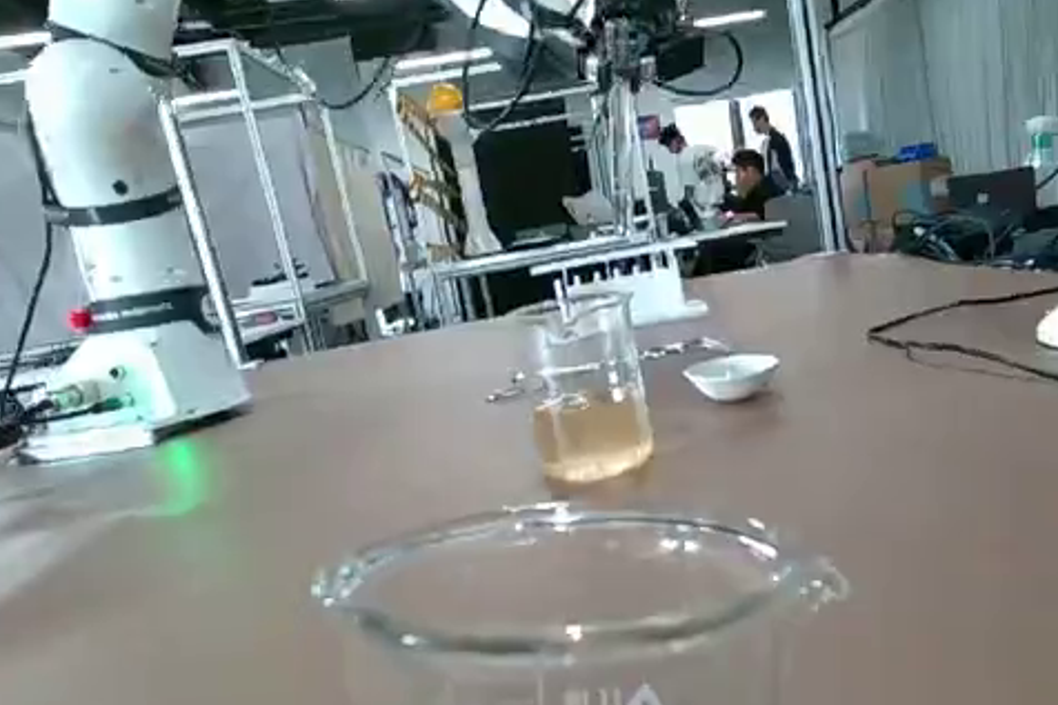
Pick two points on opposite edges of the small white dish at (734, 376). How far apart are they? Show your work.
Real size ≈ 6.3 cm
Edge pixels: (685, 378), (772, 378)
Size in pixels = 772 − 685 = 87 px
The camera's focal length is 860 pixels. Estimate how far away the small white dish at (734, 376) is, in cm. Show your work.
Distance from the camera = focal length × real size / size in pixels = 860 × 6.3 / 87 = 62.3 cm
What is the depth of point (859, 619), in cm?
29.3
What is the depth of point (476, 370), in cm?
101.2
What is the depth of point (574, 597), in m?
0.136
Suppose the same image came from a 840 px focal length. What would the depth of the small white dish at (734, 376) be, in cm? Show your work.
Distance from the camera = focal length × real size / size in pixels = 840 × 6.3 / 87 = 60.8 cm
